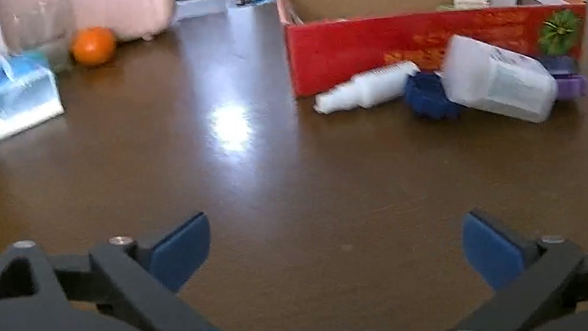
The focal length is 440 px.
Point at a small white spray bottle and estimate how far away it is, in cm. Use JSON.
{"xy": [365, 86], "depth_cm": 37.6}
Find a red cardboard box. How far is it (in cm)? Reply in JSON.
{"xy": [430, 45], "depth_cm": 41.1}
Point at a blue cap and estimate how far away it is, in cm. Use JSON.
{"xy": [430, 96], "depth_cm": 34.7}
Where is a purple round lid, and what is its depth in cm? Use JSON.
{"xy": [572, 83], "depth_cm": 34.1}
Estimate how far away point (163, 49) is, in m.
0.604
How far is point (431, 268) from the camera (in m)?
0.217
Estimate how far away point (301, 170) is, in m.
0.310
